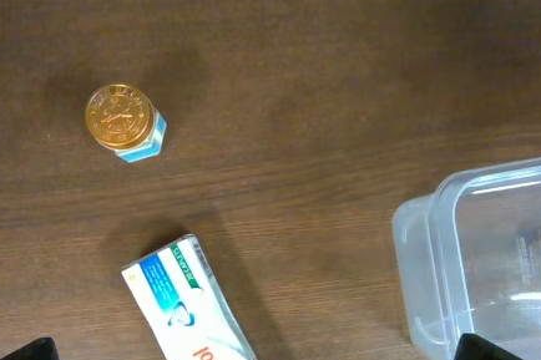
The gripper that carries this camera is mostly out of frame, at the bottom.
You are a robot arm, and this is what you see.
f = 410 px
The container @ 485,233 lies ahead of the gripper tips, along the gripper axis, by 19 cm.
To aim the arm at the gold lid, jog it 8 cm left and 2 cm up.
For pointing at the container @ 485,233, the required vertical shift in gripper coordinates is down.
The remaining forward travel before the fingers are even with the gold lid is 17 cm.
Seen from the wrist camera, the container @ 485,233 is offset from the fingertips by 17 cm right.
